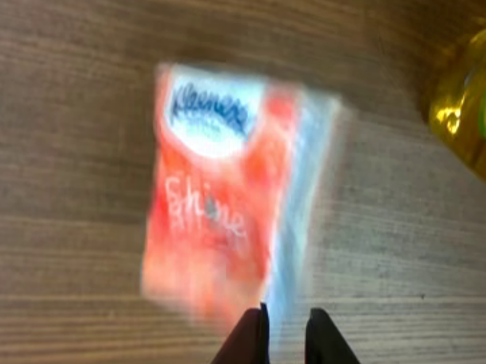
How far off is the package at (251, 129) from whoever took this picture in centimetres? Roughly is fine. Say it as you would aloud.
sixteen centimetres
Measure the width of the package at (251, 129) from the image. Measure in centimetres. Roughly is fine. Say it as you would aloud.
seven centimetres
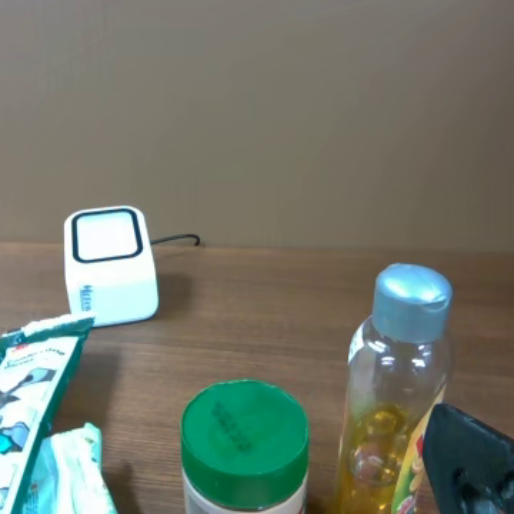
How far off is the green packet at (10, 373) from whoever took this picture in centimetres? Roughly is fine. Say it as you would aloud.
thirty-five centimetres
